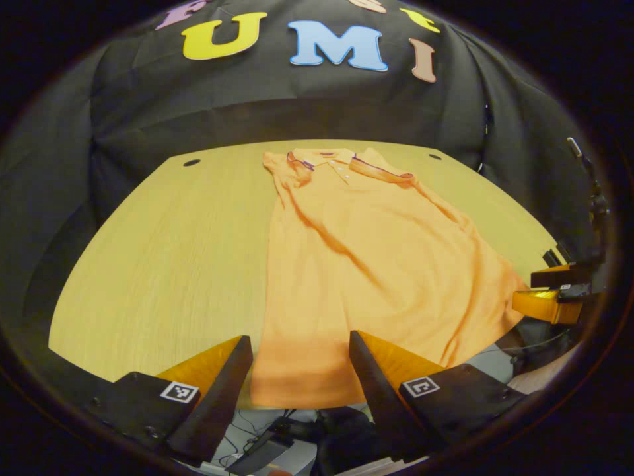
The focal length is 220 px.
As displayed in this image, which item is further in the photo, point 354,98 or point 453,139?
point 453,139

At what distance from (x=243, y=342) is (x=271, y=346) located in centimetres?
4.3

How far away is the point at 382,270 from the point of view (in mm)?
235

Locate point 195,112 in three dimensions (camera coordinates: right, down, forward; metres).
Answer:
(-0.436, -0.541, 0.558)

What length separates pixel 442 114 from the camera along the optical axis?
27.39 inches

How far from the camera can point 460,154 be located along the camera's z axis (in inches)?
33.78

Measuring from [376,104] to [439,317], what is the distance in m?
0.849

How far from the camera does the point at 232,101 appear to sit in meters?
0.566

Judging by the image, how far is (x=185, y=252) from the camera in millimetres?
244

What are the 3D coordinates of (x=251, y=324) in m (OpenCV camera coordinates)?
(-0.060, 0.092, 0.176)

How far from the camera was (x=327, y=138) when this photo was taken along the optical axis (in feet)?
2.431

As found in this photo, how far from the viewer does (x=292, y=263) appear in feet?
0.789

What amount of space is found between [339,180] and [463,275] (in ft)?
1.022

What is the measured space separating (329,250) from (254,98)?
70.4 cm

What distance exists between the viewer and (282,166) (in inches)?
18.04

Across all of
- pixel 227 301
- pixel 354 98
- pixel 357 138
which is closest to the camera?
pixel 227 301

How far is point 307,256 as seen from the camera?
0.251 meters

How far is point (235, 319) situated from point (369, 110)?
876 mm

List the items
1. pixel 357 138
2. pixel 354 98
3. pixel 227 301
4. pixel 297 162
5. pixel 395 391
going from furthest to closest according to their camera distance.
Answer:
1. pixel 357 138
2. pixel 354 98
3. pixel 297 162
4. pixel 227 301
5. pixel 395 391

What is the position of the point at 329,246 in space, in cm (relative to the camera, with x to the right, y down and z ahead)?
(1.6, 1.3, 26.5)

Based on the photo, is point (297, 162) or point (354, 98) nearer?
point (297, 162)

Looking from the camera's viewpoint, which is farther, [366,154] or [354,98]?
[354,98]

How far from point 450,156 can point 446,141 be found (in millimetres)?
101
